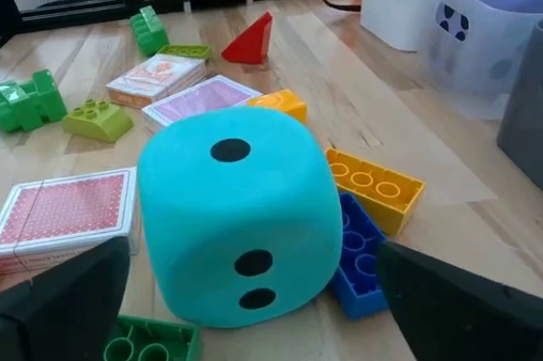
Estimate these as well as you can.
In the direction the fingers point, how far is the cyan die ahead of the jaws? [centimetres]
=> Roughly 1.8 centimeters
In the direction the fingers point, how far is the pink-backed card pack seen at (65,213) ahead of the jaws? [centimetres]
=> Roughly 10.5 centimeters
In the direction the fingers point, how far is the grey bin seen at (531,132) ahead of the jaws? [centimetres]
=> Roughly 12.4 centimeters
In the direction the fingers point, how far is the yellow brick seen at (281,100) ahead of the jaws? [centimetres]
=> Roughly 18.8 centimeters
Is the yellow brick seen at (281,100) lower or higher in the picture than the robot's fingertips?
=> Higher
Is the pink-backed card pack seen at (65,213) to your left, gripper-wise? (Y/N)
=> Y
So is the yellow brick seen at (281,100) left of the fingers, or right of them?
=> Right
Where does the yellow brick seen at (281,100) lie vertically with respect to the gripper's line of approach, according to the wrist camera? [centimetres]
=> 2.8 centimeters up
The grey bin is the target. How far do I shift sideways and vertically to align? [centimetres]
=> 18.5 centimeters right / 1.5 centimeters up
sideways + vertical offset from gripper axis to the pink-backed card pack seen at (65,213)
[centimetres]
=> 10.9 centimeters left / 3.2 centimeters down
